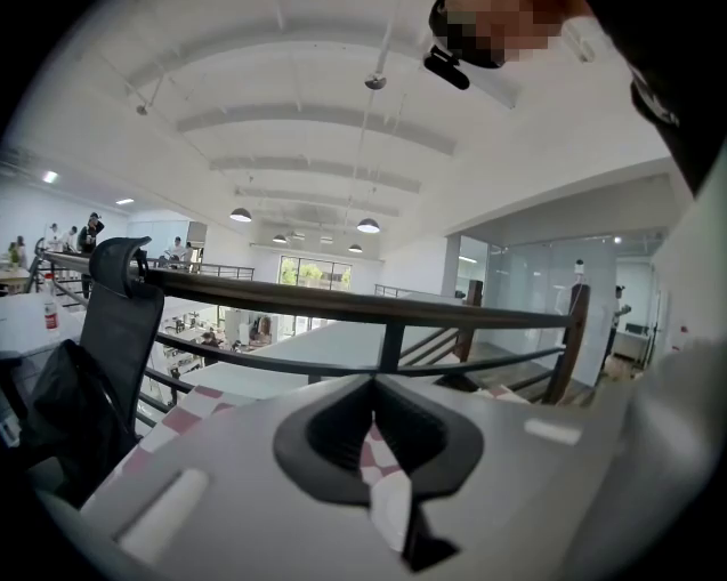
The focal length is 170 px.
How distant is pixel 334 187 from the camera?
156.34 inches

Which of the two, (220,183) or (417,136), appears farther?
(220,183)

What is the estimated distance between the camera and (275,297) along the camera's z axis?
0.415 m

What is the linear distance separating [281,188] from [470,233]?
4783 millimetres

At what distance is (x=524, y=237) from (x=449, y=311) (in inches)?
146.25

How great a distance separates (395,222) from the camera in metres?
5.247

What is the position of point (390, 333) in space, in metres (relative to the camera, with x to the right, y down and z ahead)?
(0.079, 0.126, 0.486)

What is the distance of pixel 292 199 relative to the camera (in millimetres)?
4219

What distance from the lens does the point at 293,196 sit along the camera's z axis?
13.871 feet

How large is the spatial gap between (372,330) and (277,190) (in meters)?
4.610

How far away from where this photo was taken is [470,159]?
2030mm

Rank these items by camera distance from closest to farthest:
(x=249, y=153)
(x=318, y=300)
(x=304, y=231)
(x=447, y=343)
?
(x=318, y=300) < (x=447, y=343) < (x=249, y=153) < (x=304, y=231)

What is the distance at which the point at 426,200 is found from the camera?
11.585 ft

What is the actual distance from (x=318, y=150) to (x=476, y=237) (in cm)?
376.0

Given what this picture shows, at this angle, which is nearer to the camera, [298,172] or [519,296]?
[519,296]

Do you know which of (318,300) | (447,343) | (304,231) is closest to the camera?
(318,300)

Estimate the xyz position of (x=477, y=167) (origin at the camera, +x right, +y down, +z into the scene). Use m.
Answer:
(1.657, -1.811, 1.911)

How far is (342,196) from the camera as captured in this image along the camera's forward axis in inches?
171.63

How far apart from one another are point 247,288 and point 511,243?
4516 mm

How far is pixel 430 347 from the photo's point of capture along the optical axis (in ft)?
7.190

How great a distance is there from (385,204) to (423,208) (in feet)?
4.243

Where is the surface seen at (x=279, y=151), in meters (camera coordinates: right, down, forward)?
(-1.790, -2.926, 2.838)

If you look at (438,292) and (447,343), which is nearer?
(447,343)
